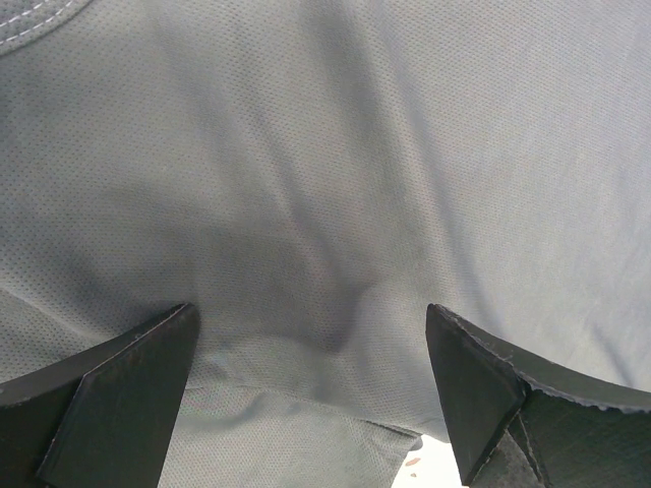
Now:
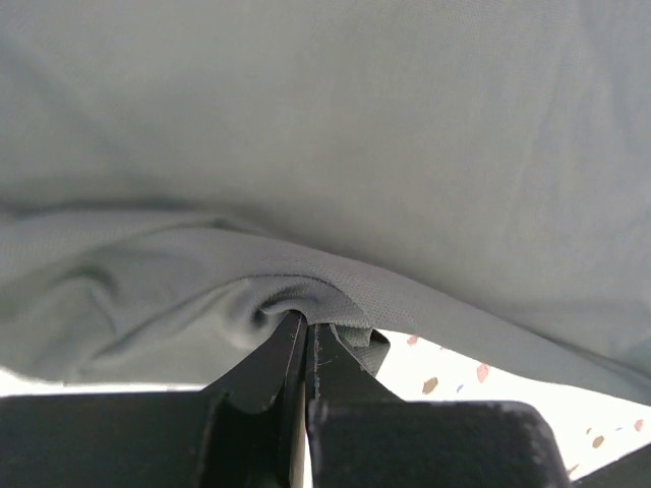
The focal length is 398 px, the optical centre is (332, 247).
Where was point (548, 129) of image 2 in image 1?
out of view
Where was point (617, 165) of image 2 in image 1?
out of view
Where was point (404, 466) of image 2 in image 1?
on the gripper
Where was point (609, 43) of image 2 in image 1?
out of view
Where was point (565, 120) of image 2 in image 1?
out of view
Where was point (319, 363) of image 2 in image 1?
on the gripper
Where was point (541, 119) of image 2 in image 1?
out of view
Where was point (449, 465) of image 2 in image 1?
on the gripper
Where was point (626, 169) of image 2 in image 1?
out of view
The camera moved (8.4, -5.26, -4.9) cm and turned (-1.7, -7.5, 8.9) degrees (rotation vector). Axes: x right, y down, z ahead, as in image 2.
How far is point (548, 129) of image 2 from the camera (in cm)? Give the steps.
In image 1: out of view, so can't triangulate
Depth ≈ 20.9 cm
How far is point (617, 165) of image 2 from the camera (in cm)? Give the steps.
In image 1: out of view, so can't triangulate
Depth ≈ 22.9 cm
